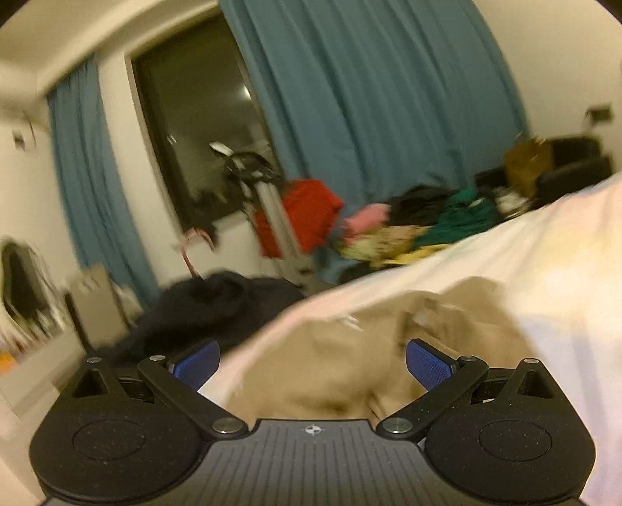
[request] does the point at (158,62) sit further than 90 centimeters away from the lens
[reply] Yep
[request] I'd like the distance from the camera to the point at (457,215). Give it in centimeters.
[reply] Around 104.7 centimeters
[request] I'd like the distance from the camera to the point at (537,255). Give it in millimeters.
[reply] Around 341 millimeters
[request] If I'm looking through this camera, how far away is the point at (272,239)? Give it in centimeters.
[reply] Around 105.1 centimeters
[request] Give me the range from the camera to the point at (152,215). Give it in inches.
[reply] Around 59.2 inches
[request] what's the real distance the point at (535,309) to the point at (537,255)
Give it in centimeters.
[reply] Around 13.6 centimeters
